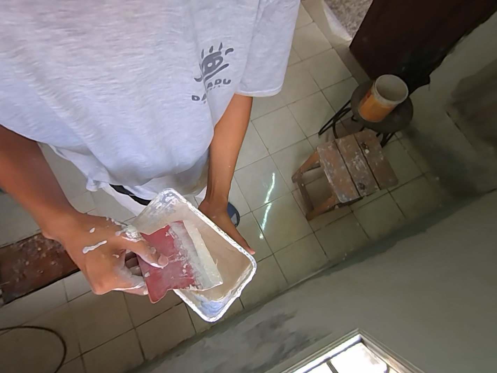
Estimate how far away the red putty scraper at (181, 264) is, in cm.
34.6
